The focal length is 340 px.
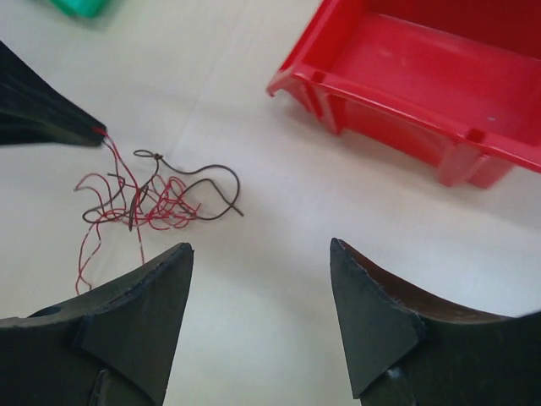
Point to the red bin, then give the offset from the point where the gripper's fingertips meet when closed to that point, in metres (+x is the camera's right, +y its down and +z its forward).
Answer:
[380, 101], offset (0.064, -0.075, 0.030)

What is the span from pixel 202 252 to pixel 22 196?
8.91 inches

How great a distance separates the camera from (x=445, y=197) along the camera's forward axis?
23.0 centimetres

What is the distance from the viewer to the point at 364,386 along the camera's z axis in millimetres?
95

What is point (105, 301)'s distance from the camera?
8.1cm

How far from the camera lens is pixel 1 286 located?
13.00 inches

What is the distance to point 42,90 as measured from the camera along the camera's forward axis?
7.21 inches

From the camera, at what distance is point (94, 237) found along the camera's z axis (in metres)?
0.31

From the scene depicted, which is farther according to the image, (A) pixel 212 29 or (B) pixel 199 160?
(A) pixel 212 29

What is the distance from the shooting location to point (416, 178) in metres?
0.24

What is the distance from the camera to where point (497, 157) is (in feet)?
0.54

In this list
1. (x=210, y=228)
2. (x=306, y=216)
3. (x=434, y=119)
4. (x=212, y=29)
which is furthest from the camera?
(x=212, y=29)

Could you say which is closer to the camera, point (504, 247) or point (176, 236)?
point (504, 247)

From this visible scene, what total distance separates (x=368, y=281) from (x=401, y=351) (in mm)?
28

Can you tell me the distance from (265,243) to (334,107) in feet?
0.37

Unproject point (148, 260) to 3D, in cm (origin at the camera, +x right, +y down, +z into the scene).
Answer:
(-10.7, 4.7, 28.8)

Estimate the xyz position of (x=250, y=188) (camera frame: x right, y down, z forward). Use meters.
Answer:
(-0.018, -0.014, 0.275)

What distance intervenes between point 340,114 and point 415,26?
0.11 metres
